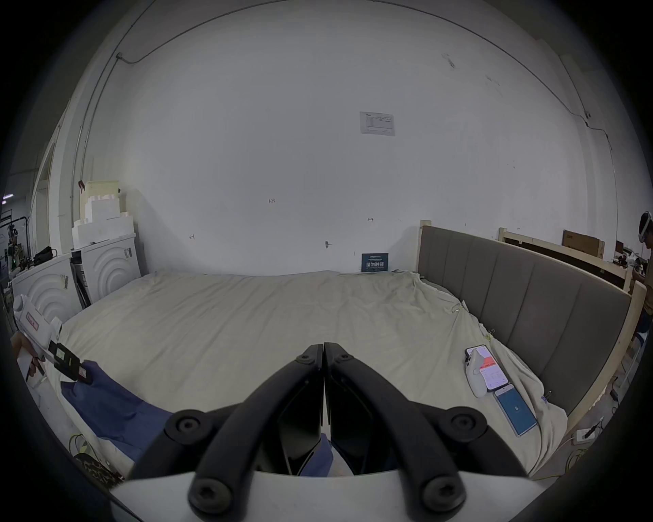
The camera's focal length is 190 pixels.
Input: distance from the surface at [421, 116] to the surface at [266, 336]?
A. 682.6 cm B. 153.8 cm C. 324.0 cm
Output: B. 153.8 cm
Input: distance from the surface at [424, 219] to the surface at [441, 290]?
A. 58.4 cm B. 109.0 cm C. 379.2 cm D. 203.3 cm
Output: A. 58.4 cm
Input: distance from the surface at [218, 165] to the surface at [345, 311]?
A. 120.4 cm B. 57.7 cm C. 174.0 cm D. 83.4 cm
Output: A. 120.4 cm
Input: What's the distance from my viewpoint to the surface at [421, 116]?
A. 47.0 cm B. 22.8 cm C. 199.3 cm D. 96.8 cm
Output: D. 96.8 cm
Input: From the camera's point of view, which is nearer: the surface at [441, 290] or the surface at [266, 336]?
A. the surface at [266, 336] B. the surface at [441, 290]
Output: A. the surface at [266, 336]
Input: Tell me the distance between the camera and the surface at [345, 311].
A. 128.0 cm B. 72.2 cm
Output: B. 72.2 cm
